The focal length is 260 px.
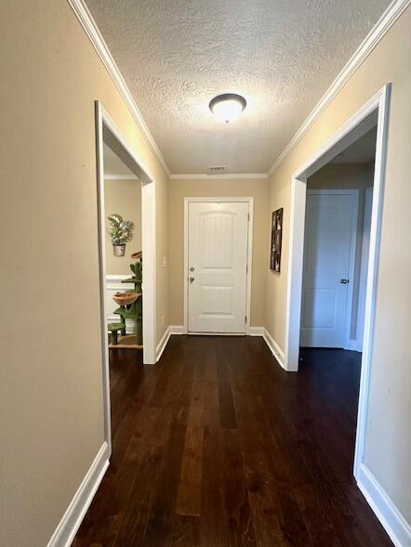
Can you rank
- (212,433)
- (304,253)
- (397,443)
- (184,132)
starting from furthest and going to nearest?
1. (304,253)
2. (184,132)
3. (212,433)
4. (397,443)

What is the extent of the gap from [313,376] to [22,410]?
2.58 m

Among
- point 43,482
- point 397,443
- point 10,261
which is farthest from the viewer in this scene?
point 397,443

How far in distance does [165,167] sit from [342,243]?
2.44 metres

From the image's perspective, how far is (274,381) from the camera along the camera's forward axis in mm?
2576

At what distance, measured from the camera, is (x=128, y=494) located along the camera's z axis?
136 cm

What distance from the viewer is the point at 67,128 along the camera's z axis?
109cm

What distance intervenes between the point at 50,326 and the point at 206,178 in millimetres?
3135

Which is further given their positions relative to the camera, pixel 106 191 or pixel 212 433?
pixel 106 191

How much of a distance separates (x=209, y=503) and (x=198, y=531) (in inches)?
5.5

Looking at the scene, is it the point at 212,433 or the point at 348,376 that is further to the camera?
the point at 348,376

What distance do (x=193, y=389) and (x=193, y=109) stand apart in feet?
7.80

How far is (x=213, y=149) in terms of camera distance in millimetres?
2775

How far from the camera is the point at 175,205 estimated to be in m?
3.70

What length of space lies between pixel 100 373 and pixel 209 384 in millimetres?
1280

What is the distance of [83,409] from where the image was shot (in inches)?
50.3

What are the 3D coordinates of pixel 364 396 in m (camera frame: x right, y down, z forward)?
(0.86, 0.66, 1.41)

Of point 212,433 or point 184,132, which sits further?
point 184,132

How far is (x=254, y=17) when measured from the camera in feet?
3.97

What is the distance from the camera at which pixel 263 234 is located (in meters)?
3.74

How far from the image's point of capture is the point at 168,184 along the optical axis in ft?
12.0

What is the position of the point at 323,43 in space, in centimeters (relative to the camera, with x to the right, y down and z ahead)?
(62, -121, 135)

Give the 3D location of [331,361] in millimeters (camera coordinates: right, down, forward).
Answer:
(1467, 1027, 3034)
